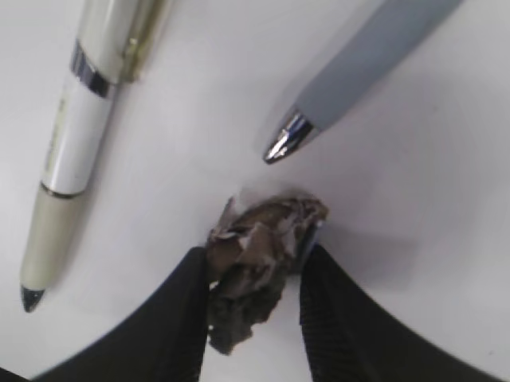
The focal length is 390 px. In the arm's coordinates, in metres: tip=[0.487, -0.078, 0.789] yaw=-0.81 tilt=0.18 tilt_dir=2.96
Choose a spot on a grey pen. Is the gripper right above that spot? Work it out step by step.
Grey pen: at (366, 60)
Where the gripper would land: (252, 258)
Error right in the picture: about 0.025 m
Error up in the picture: about 0.062 m
Picture right, in the arm's axes = (cos(yaw), sin(yaw)) = (cos(-0.81), sin(-0.81)) = (0.689, -0.724)
Picture up, in the arm's axes = (-sin(yaw), cos(yaw)) = (0.724, 0.689)
Move = error right * picture right + error up * picture up = 0.025 * (0.689, -0.724) + 0.062 * (0.724, 0.689) = (0.062, 0.025) m
New position = tip + move = (0.487, -0.078) + (0.062, 0.025) = (0.549, -0.053) m
Distance to move = sqrt(0.062^2 + 0.025^2) = 0.067 m
Lined up (within 0.02 m)? 0.067 >= 0.02, so no
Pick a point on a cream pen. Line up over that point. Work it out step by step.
Cream pen: at (80, 135)
Where the gripper would land: (252, 258)
Error right in the picture: about -0.043 m
Error up in the picture: about 0.042 m
Picture right, in the arm's axes = (cos(yaw), sin(yaw)) = (cos(-0.81), sin(-0.81)) = (0.689, -0.724)
Picture up, in the arm's axes = (-sin(yaw), cos(yaw)) = (0.724, 0.689)
Move = error right * picture right + error up * picture up = -0.043 * (0.689, -0.724) + 0.042 * (0.724, 0.689) = (0.001, 0.060) m
New position = tip + move = (0.487, -0.078) + (0.001, 0.060) = (0.488, -0.018) m
Distance to move = sqrt(0.001^2 + 0.060^2) = 0.060 m
Lined up to begin with (within 0.02 m)? 0.060 >= 0.02, so no
